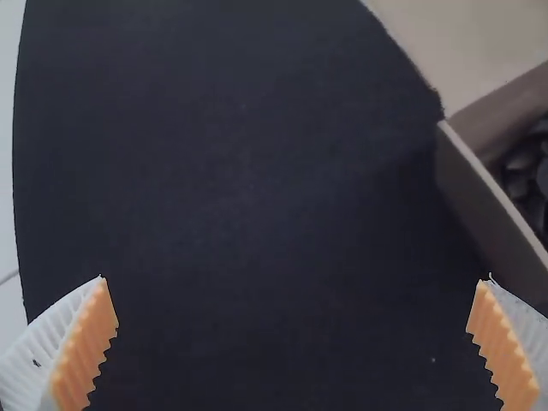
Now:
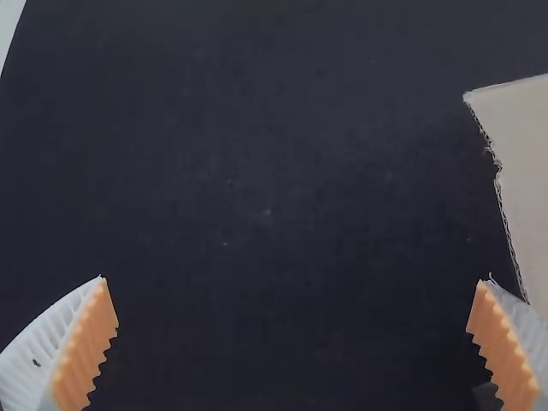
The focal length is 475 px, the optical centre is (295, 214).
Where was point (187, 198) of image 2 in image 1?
[184, 109]
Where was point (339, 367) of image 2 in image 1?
[322, 190]
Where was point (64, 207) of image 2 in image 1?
[88, 146]
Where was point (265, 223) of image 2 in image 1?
[246, 109]
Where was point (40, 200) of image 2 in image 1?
[67, 149]
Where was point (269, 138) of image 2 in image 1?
[238, 56]
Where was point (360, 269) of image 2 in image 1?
[322, 120]
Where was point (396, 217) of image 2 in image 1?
[342, 82]
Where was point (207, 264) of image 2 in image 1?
[208, 146]
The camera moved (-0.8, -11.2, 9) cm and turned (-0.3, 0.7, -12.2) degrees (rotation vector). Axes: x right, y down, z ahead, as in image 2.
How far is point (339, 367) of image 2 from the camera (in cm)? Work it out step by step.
Match in image 1: (322, 190)
Lens distortion: too large to triangulate
Depth by eye ≈ 28.1 cm
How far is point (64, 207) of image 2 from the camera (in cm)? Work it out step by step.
Match in image 1: (88, 146)
Lens distortion: too large to triangulate
Depth by eye ≈ 35.4 cm
